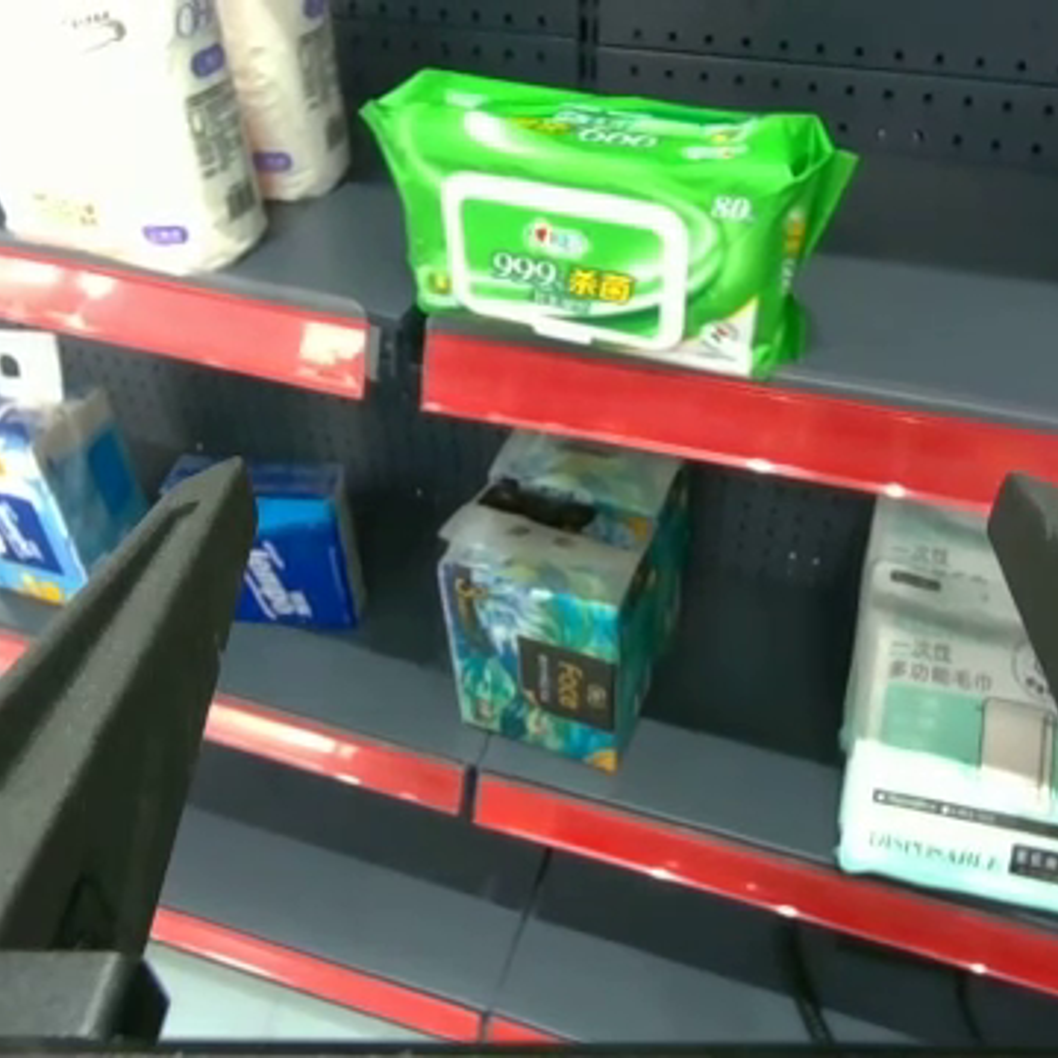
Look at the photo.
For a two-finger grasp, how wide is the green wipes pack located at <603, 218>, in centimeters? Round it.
11 centimeters.
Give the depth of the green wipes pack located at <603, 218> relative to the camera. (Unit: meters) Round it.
0.43 meters.
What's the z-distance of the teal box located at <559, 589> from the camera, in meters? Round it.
0.70 meters.
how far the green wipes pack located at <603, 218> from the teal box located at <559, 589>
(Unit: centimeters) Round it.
32 centimeters.
